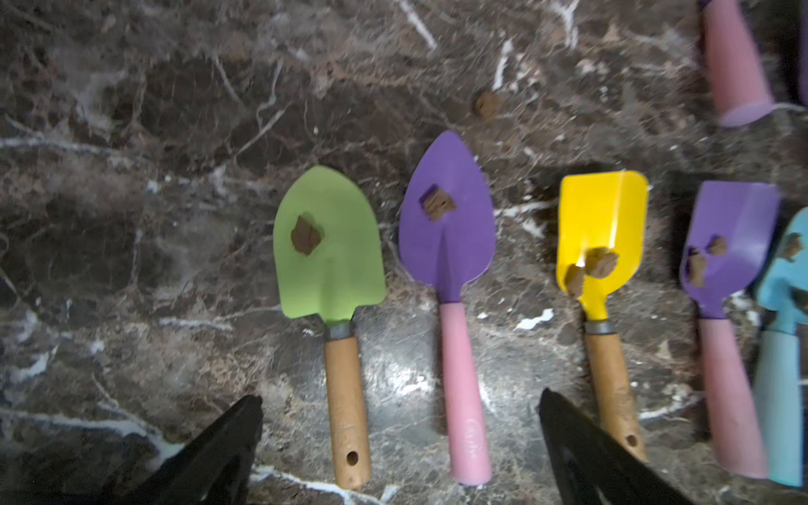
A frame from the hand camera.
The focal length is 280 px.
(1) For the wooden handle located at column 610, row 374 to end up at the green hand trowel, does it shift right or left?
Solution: left
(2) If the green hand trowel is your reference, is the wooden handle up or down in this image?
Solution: down
